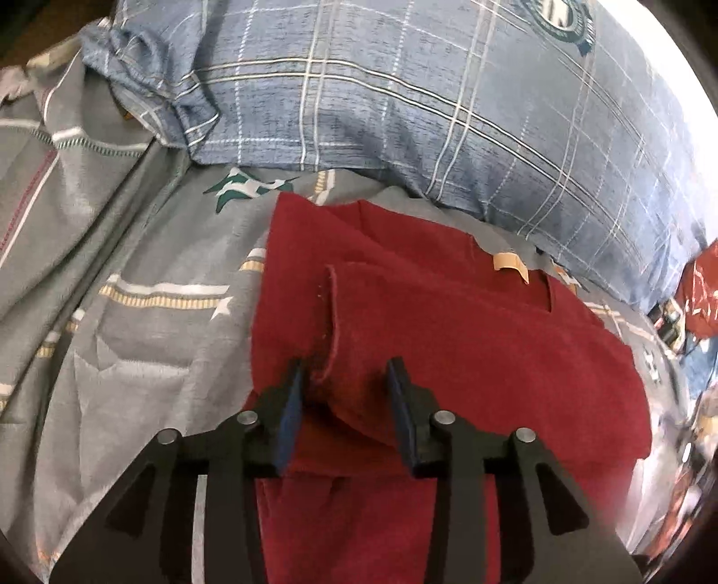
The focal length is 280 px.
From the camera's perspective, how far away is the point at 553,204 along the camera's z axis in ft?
0.857

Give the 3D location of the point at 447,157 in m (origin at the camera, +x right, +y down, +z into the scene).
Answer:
(0.101, -0.139, 0.244)

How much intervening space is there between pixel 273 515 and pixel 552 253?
1.373 ft

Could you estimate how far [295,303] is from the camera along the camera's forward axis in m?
0.136

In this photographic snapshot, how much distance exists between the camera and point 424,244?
20.6 cm

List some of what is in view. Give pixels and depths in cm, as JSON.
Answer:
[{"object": "large blue plaid pillow", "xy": [448, 99], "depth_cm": 20.3}, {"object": "tan neck label", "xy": [509, 265], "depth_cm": 22.3}, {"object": "dark red garment", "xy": [471, 355], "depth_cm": 13.5}, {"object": "grey patterned bedsheet", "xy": [148, 359], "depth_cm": 12.5}]

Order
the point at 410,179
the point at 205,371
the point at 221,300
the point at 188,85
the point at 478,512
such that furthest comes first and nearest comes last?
the point at 410,179 → the point at 188,85 → the point at 221,300 → the point at 205,371 → the point at 478,512

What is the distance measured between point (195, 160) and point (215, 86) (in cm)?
8.1

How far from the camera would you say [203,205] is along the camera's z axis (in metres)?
0.197

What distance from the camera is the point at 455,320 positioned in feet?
0.475

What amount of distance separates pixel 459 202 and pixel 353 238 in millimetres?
191

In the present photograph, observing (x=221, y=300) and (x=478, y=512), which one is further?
(x=221, y=300)

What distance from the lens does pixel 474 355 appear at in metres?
0.136

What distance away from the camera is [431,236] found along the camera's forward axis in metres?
0.214

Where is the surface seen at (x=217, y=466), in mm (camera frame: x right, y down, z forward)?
(-33, 44, 55)

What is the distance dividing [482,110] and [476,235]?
0.433ft

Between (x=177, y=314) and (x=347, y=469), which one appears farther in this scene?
(x=177, y=314)

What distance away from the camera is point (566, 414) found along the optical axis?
13.6cm
